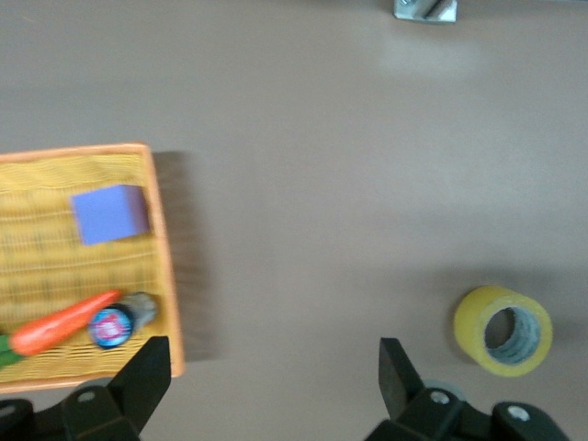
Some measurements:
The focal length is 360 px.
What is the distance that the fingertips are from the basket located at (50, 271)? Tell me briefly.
17.5 inches in a straight line.
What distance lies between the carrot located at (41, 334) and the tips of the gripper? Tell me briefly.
About 16.7 inches straight-line.
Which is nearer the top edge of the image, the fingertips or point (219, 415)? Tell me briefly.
The fingertips are closer to the top edge than point (219, 415).
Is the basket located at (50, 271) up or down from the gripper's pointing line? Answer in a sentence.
The gripper should go down.
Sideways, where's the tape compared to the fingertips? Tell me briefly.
Roughly 12.3 inches to the right for the tape.
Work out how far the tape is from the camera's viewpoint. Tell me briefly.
About 18.1 inches from the camera.
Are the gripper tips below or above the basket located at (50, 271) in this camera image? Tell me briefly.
The gripper tips appear below the basket located at (50, 271) in the camera image.
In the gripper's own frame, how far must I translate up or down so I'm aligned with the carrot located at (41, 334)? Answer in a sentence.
Move the gripper 4.0 inches down.
